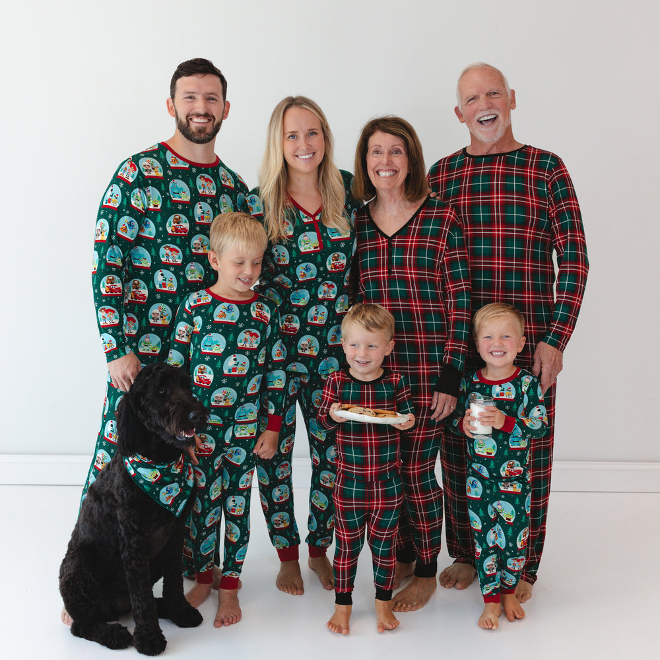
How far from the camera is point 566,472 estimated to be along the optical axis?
12.6 ft

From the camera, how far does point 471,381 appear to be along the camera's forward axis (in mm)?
2500

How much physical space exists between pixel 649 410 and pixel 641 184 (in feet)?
4.17

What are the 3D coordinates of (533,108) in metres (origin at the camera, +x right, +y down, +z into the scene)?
(1.08, -1.17, 3.53)

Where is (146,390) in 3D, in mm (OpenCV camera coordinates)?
(-590, 194, 2150)

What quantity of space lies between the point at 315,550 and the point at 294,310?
106cm

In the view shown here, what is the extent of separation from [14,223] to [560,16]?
310cm

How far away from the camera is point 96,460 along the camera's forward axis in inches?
102

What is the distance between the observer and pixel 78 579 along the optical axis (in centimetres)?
225

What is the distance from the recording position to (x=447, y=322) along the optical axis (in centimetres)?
256

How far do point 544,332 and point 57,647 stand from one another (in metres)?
2.13

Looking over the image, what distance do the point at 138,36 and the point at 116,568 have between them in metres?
2.64

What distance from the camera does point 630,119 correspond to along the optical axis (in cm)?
357

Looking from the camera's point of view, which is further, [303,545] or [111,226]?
[303,545]

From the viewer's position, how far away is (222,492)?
2.50m

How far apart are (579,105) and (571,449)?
6.25 feet

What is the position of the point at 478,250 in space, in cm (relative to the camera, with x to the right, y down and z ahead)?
(59, -32, 266)

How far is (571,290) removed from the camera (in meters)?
2.59

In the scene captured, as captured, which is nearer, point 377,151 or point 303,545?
point 377,151

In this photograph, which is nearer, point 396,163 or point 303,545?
point 396,163

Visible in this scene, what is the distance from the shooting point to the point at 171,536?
232 centimetres
